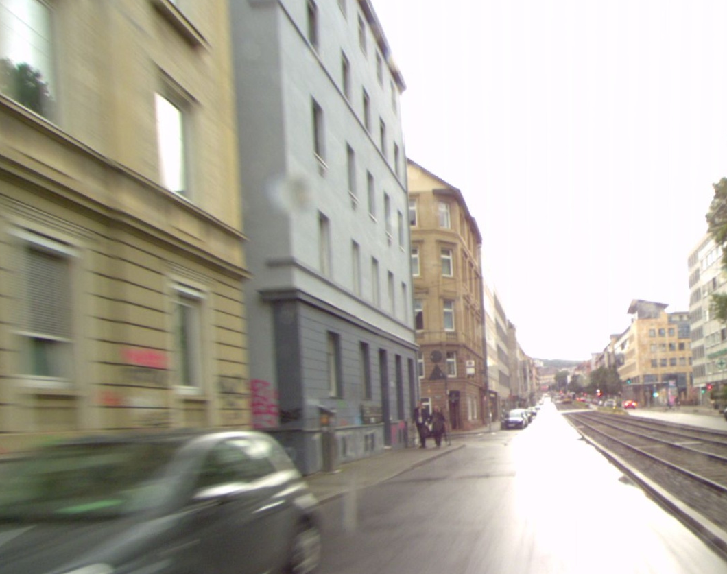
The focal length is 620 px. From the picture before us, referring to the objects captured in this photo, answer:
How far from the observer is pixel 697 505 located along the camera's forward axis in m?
8.46

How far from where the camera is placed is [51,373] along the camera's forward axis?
32.2 feet

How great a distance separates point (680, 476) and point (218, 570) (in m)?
10.9

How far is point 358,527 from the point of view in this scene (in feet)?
30.2

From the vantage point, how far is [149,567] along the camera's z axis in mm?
3942

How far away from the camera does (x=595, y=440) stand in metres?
27.9

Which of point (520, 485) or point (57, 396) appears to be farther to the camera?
point (520, 485)

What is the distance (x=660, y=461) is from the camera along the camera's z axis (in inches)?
622

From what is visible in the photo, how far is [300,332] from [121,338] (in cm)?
650

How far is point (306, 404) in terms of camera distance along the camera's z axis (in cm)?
1668

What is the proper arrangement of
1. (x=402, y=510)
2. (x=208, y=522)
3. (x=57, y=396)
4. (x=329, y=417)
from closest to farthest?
(x=208, y=522)
(x=57, y=396)
(x=402, y=510)
(x=329, y=417)

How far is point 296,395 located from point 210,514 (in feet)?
40.7

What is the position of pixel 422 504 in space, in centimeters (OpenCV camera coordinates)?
(102, 389, 1105)

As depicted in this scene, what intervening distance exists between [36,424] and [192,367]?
3.76 metres

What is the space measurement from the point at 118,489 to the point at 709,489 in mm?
8864

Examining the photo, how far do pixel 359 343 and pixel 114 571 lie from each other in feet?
57.9

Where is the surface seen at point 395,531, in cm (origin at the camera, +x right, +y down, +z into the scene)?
(41, 346, 877)

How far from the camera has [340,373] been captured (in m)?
19.6

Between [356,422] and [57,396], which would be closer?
[57,396]

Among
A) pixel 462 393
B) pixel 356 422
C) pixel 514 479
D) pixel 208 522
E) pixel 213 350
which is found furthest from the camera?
pixel 462 393

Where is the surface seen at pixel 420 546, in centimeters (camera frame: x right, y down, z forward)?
(66, 322, 757)

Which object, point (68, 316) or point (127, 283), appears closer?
point (68, 316)

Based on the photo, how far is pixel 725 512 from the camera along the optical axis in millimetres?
7735
